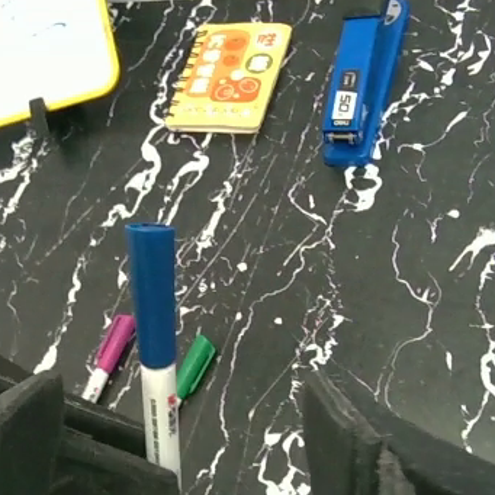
Q: Suppose a lens blur is added that grows stronger with distance from the camera. Which of the blue pen cap near (151,250) or the blue stapler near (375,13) would be less blurred?
A: The blue pen cap
Q: Tracing a straight line with your finger from the blue pen cap near (151,250) toward the blue stapler, do you move left or right?
A: Right
Q: To get the blue pen cap near (151,250) sharp after focusing on the blue stapler, would the focus have to move closer in?
A: Yes
Q: Looking at the front of a transparency of this image, is the blue stapler on the left or right of the blue pen cap near (151,250)?
A: Right
Q: Would the blue stapler have a bigger row number than the blue pen cap near (151,250) in an image array where row 0 is the top?
A: No
